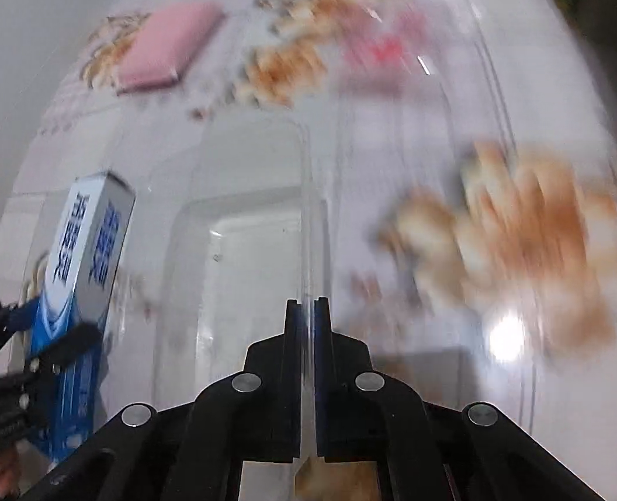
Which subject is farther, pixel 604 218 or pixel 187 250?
pixel 187 250

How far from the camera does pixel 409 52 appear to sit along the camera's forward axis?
212 millimetres

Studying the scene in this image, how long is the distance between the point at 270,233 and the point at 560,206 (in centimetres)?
15.6

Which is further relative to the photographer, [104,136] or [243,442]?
[104,136]

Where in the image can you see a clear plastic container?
[244,261]

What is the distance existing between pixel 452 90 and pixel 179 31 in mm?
237

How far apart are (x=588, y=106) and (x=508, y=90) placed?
2.23 inches

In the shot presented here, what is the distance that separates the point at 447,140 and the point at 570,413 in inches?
6.16

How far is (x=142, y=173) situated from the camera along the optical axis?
0.822 feet

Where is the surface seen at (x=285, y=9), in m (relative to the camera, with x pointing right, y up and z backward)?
(-0.021, 0.217, -0.271)

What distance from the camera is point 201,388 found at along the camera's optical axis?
0.594ft

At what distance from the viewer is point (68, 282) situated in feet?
0.633

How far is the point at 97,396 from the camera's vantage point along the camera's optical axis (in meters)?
0.199

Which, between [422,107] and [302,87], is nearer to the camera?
[422,107]

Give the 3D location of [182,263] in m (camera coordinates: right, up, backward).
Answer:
(-0.077, -0.008, -0.211)

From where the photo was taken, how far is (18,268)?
10.65 inches

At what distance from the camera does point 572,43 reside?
180 mm

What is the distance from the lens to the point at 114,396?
0.642 feet
